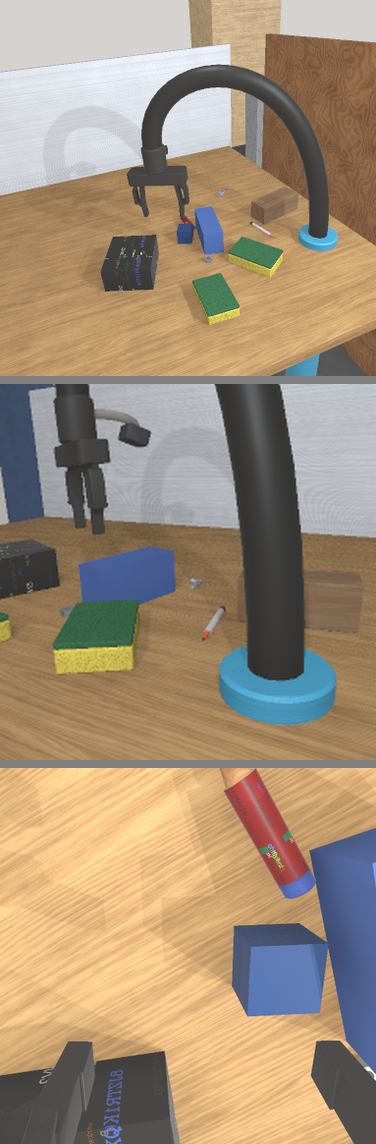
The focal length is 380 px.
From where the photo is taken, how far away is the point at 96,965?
210 millimetres

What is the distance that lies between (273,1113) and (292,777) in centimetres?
20.2

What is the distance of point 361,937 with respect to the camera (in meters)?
0.176

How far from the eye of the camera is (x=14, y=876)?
18.9 cm

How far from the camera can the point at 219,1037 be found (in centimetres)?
23.4

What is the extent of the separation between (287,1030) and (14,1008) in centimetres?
16.1

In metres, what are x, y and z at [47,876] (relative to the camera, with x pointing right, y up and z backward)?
(-0.071, 0.040, -0.191)

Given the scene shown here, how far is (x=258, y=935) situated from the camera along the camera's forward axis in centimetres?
19.4

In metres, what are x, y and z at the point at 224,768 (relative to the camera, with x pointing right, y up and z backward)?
(0.016, 0.083, -0.172)

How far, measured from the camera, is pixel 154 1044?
23.1 centimetres

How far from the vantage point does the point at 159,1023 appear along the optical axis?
0.743 feet

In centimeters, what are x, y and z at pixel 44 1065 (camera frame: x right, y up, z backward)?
(-8.7, -6.7, -22.8)

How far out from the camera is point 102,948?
0.679 feet

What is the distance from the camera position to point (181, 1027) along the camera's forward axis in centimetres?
22.9

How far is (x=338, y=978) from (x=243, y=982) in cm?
6.3

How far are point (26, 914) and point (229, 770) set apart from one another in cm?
12.2

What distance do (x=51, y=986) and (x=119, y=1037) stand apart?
0.050 m

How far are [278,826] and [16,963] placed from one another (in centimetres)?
15.2
